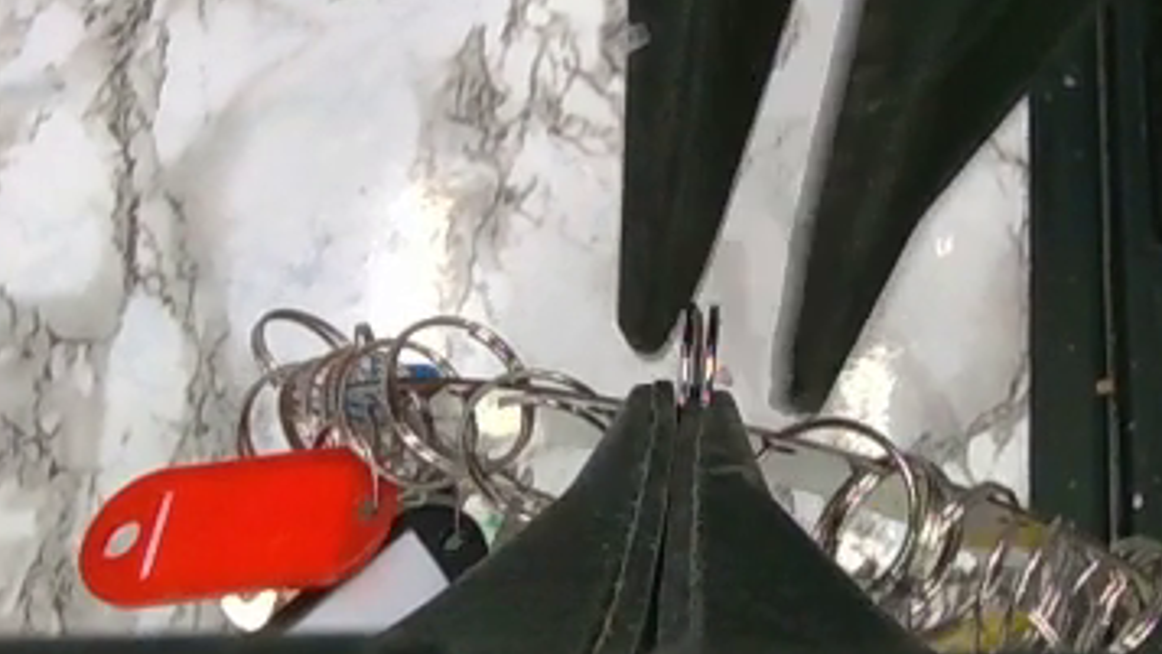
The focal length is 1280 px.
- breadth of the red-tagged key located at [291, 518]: 1.8 cm
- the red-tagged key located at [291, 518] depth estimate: 17.5 cm
